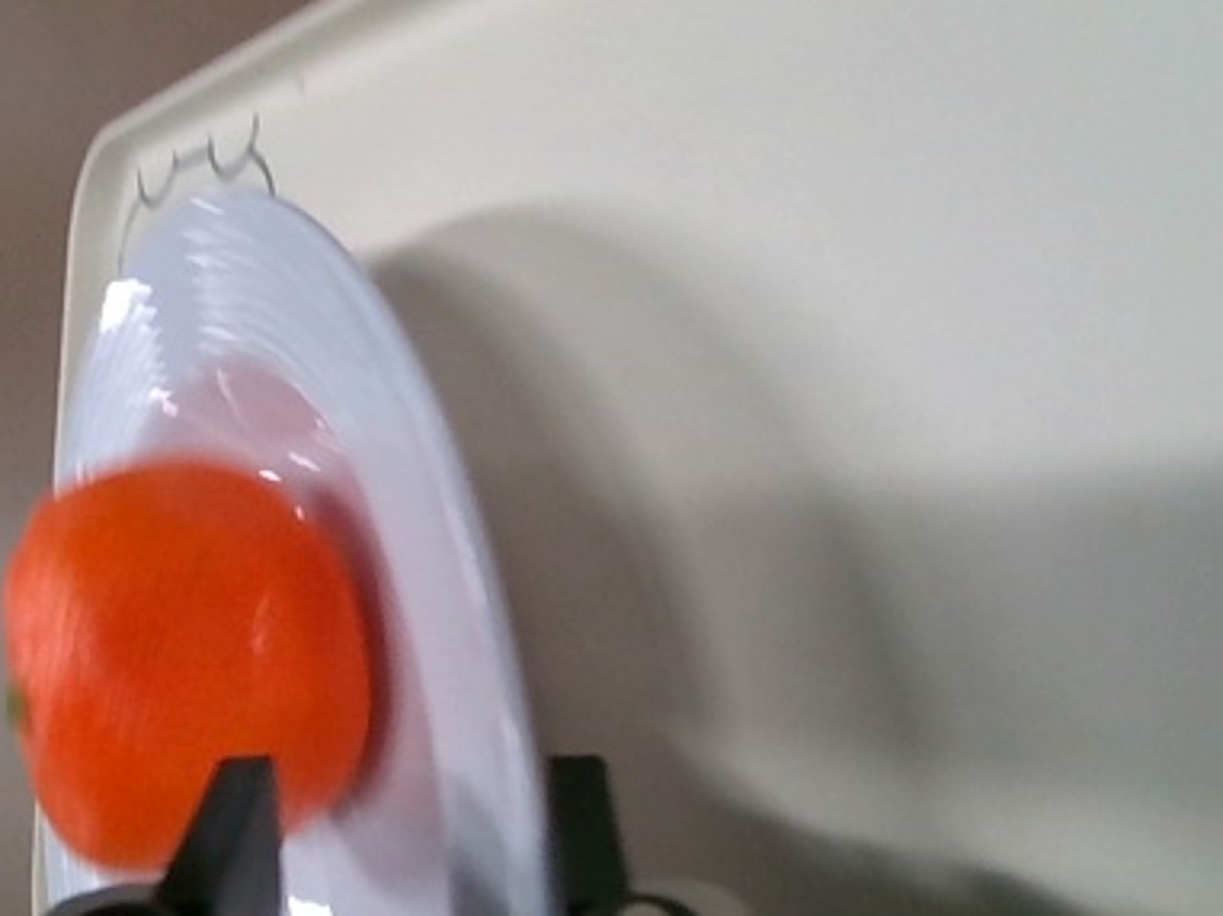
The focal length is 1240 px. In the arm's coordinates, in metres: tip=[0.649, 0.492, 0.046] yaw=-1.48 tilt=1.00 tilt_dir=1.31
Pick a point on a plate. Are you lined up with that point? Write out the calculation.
Plate: pixel (251, 347)
Going straight down, the gripper lands at: (439, 814)
Error right in the image ~ -0.059 m
Error up in the image ~ 0.074 m
Image right, in the arm's axes = (cos(yaw), sin(yaw)) = (cos(-1.48), sin(-1.48)) = (0.091, -0.996)
Image up, in the arm's axes = (-sin(yaw), cos(yaw)) = (0.996, 0.091)
Move = error right * image right + error up * image up = -0.059 * (0.091, -0.996) + 0.074 * (0.996, 0.091) = (0.068, 0.065) m
Goal = tip + move = (0.649, 0.492) + (0.068, 0.065) = (0.717, 0.557) m
Length of the move = sqrt(0.068**2 + 0.065**2) = 0.094 m
Lined up (within 0.02 m)? 0.094 >= 0.02, so no
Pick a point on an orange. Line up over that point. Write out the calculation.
Orange: pixel (187, 632)
Going straight down, the gripper lands at: (439, 814)
Error right in the image ~ -0.044 m
Error up in the image ~ 0.023 m
Image right, in the arm's axes = (cos(yaw), sin(yaw)) = (cos(-1.48), sin(-1.48)) = (0.091, -0.996)
Image up, in the arm's axes = (-sin(yaw), cos(yaw)) = (0.996, 0.091)
Move = error right * image right + error up * image up = -0.044 * (0.091, -0.996) + 0.023 * (0.996, 0.091) = (0.019, 0.046) m
Goal = tip + move = (0.649, 0.492) + (0.019, 0.046) = (0.668, 0.538) m
Length of the move = sqrt(0.019**2 + 0.046**2) = 0.050 m
Already lined up (within 0.02 m)? 0.050 >= 0.02, so no
